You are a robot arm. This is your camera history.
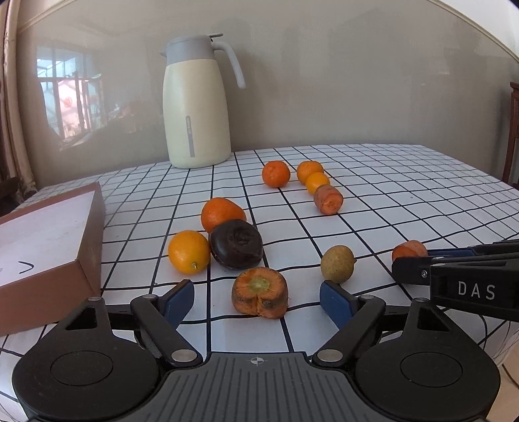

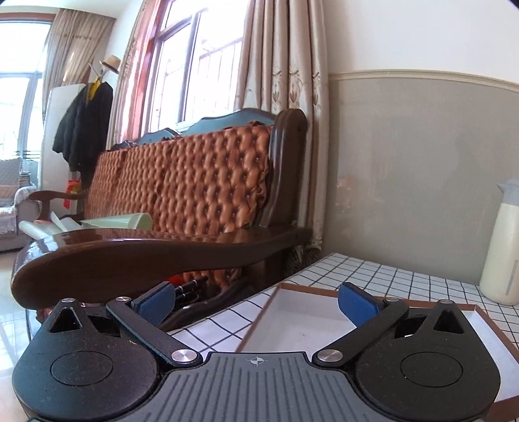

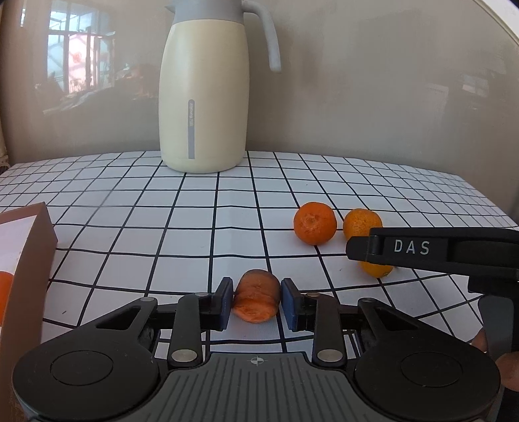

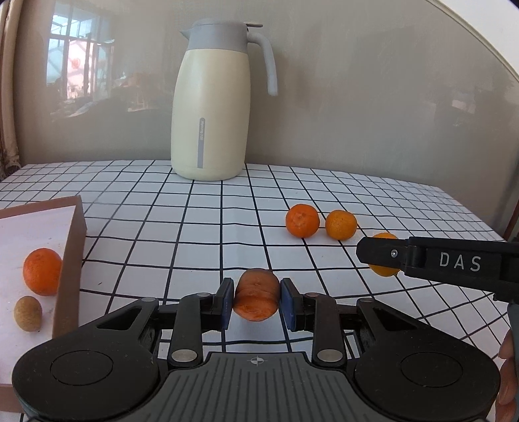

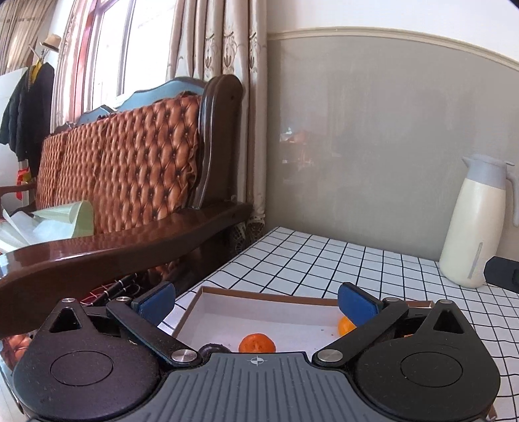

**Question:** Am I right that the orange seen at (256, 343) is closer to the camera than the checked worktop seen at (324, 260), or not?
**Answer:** Yes.

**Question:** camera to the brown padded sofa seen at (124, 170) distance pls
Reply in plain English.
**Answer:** The brown padded sofa seen at (124, 170) appears at a camera distance of 655 mm.

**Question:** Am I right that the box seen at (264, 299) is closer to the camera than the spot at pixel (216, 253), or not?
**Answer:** Yes.

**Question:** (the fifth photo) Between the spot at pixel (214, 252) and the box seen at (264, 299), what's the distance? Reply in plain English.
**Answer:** The distance of the spot at pixel (214, 252) from the box seen at (264, 299) is about 296 mm.

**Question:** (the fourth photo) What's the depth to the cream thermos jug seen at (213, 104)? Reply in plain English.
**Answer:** The cream thermos jug seen at (213, 104) has a depth from the camera of 340 mm.

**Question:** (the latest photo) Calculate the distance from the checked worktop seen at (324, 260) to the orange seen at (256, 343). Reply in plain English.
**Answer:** Measured point to point, the checked worktop seen at (324, 260) and the orange seen at (256, 343) are 298 mm apart.

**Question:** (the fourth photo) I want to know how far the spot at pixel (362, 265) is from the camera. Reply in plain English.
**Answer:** The spot at pixel (362, 265) appears at a camera distance of 251 mm.

